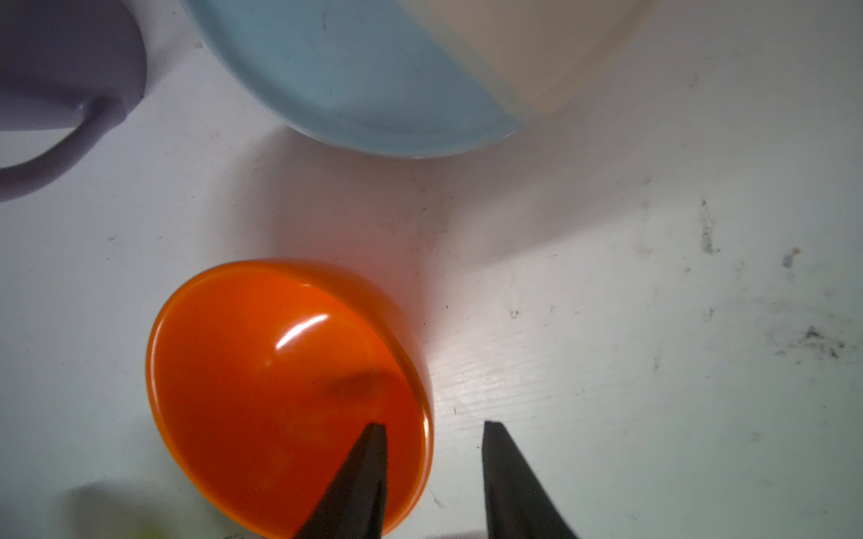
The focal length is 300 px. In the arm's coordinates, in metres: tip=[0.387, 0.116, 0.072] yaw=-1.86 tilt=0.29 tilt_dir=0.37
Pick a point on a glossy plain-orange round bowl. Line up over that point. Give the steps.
Glossy plain-orange round bowl: at (281, 395)
Going straight down, the gripper lands at: (434, 434)
Error right in the picture ≈ -0.082 m
Error up in the picture ≈ -0.021 m (measured in the arm's xy plane; from this camera angle, the point appears above the landing spot)
Picture right, in the arm's axes = (cos(yaw), sin(yaw)) = (cos(-1.86), sin(-1.86)) = (-0.285, -0.958)
Picture up, in the arm's axes = (-sin(yaw), cos(yaw)) = (0.958, -0.285)
Move = error right × picture right + error up × picture up = -0.082 × (-0.285, -0.958) + (-0.021) × (0.958, -0.285) = (0.003, 0.085) m
New position = tip + move = (0.387, 0.116) + (0.003, 0.085) = (0.390, 0.201) m
Length of the move = √(0.003² + 0.085²) = 0.085 m
Lined up before moving (within 0.02 m)? 0.085 ≥ 0.02, so no
